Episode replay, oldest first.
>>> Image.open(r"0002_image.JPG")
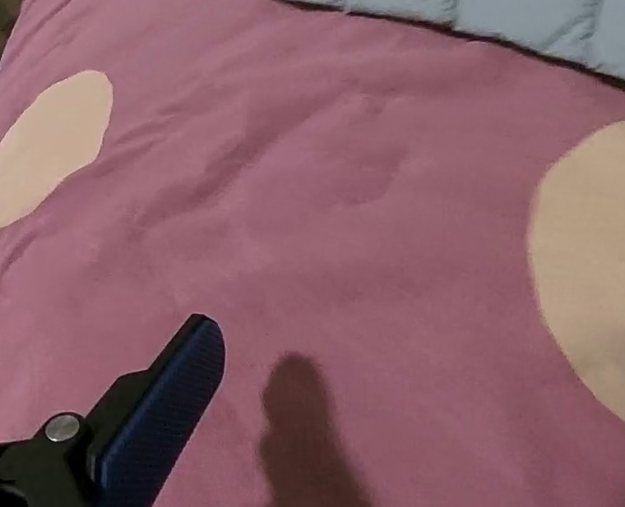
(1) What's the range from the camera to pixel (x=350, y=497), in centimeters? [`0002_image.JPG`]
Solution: 11.4
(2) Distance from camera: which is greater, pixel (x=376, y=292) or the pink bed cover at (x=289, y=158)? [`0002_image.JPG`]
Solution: pink bed cover at (x=289, y=158)
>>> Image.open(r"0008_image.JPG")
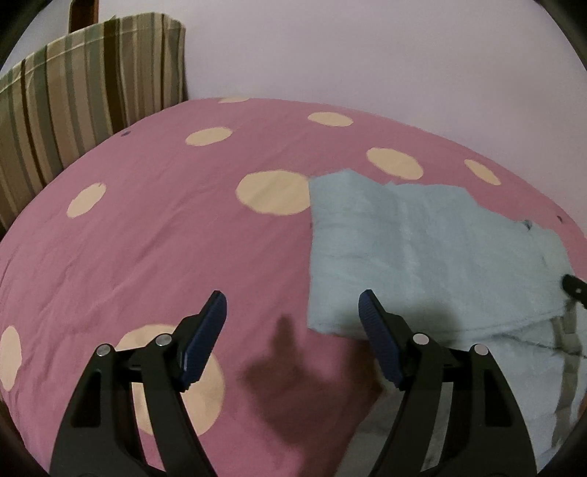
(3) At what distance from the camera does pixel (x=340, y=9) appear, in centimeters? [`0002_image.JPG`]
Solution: 19.9
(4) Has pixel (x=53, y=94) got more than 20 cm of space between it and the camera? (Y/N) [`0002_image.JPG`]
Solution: Y.
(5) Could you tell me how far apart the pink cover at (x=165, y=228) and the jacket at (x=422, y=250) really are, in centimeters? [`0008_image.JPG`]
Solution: 28.8
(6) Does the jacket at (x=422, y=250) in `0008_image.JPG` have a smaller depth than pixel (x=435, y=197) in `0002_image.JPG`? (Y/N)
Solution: N.
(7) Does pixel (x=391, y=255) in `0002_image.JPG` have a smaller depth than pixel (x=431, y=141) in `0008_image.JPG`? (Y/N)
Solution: Y.
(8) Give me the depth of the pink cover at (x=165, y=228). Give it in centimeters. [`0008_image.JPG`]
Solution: 24.3
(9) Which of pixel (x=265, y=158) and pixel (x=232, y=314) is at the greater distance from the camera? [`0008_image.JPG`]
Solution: pixel (x=265, y=158)
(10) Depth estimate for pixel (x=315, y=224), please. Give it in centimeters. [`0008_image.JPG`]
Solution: 22.2
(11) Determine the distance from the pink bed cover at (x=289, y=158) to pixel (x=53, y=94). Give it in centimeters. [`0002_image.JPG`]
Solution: 18.4
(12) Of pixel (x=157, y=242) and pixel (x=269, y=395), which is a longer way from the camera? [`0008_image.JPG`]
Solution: pixel (x=157, y=242)
